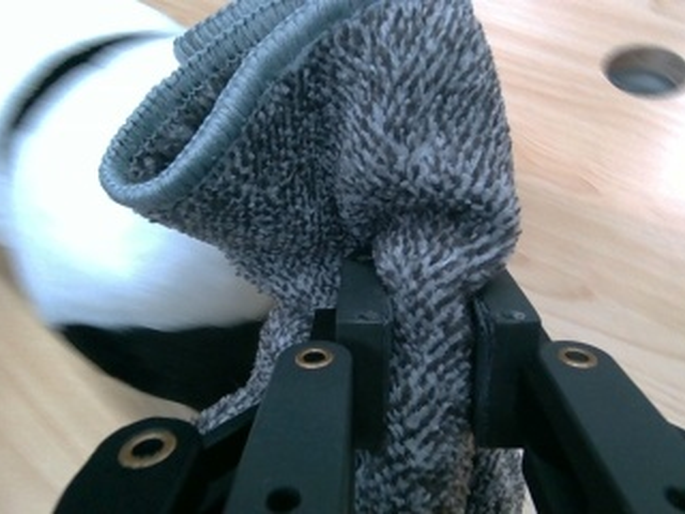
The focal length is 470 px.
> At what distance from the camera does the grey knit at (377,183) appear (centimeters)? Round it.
8 centimeters.
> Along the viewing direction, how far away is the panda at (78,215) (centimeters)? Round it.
16 centimeters.
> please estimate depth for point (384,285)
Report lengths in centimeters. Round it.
8 centimeters.
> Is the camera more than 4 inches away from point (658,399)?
Yes.
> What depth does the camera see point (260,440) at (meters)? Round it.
0.06 meters.
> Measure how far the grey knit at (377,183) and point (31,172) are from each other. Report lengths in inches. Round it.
6 inches.
